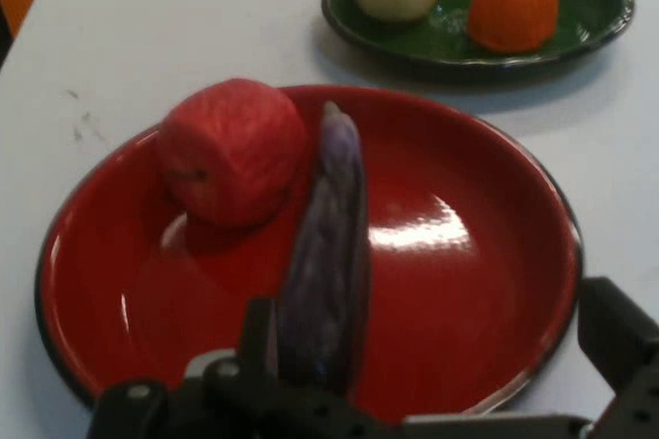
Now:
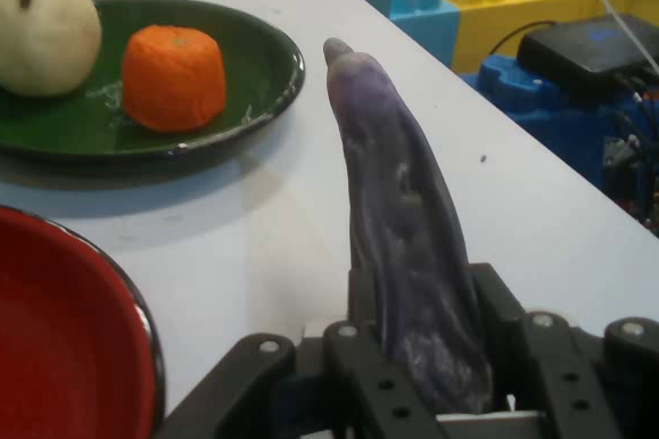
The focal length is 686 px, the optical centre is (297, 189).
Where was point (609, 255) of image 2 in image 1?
out of view
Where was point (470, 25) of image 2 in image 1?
out of view
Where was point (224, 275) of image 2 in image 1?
[574, 163]
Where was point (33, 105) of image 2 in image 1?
[389, 28]
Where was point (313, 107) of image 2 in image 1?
[636, 36]
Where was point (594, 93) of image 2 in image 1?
out of view
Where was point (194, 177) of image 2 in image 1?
[533, 89]
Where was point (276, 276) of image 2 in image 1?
[620, 168]
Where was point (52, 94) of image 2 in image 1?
[405, 19]
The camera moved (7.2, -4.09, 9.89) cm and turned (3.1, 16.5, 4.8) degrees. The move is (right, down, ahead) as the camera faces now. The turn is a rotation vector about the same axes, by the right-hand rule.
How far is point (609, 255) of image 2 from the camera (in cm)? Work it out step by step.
In image 1: out of view, so can't triangulate
Estimated depth ~ 34.9 cm
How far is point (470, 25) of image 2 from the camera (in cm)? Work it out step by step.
In image 1: out of view, so can't triangulate
Estimated depth ~ 131.4 cm
